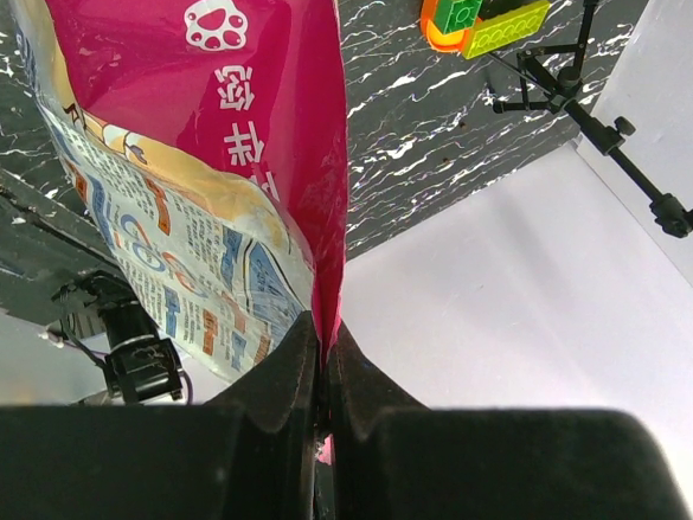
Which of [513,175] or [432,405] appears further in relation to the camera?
[513,175]

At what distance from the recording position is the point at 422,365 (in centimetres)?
79.9

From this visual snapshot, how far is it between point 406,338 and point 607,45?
52.5cm

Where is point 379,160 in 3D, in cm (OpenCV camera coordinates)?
(4.3, -13.1, 61.7)

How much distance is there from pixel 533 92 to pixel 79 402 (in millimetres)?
911

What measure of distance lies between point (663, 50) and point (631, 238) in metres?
0.327

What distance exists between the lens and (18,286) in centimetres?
48.4

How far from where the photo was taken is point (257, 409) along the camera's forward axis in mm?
75

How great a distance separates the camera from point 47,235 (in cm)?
44.9

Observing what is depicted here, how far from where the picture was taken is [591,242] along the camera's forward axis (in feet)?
2.756

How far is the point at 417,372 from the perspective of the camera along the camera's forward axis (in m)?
0.796

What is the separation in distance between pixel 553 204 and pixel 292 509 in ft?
2.988

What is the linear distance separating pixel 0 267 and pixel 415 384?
0.611 meters

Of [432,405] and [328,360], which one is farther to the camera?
[432,405]

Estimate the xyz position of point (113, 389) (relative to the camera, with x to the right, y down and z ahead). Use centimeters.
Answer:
(-28.1, 15.6, 54.2)

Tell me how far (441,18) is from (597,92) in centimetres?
46.6

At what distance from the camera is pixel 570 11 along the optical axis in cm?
53.9

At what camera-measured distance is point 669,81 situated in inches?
25.28

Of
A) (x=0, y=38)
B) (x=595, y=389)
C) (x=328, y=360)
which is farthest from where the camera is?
(x=595, y=389)

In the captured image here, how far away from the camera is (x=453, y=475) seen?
31 millimetres

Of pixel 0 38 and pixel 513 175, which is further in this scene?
pixel 513 175

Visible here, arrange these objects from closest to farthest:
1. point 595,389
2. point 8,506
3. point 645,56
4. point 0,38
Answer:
point 8,506 < point 0,38 < point 645,56 < point 595,389

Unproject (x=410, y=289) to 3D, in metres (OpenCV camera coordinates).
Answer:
(0.115, 0.054, 0.846)
